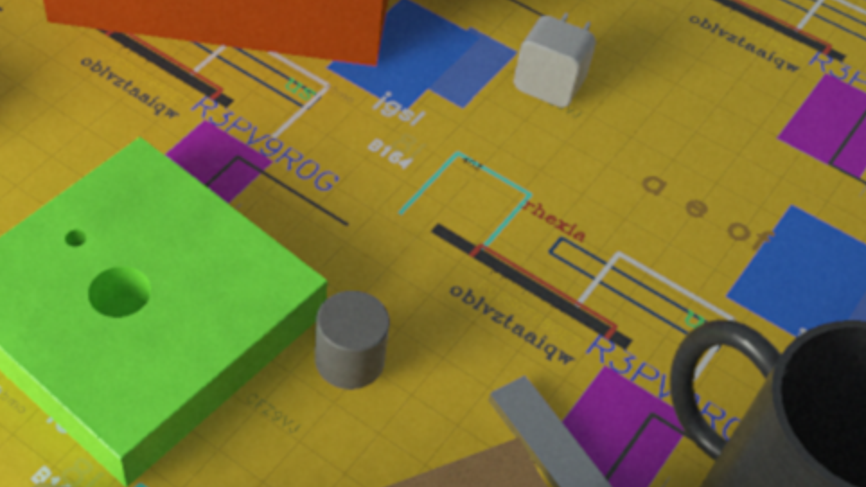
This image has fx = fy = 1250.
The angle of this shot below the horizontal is 52 deg.
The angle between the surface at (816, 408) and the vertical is 0 deg.
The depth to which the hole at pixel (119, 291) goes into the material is 0.023 meters.
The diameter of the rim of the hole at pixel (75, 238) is 0.010 meters.
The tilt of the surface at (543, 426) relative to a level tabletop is 0 deg.
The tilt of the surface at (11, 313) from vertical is 90 deg.
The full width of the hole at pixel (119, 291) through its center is 0.027 meters.
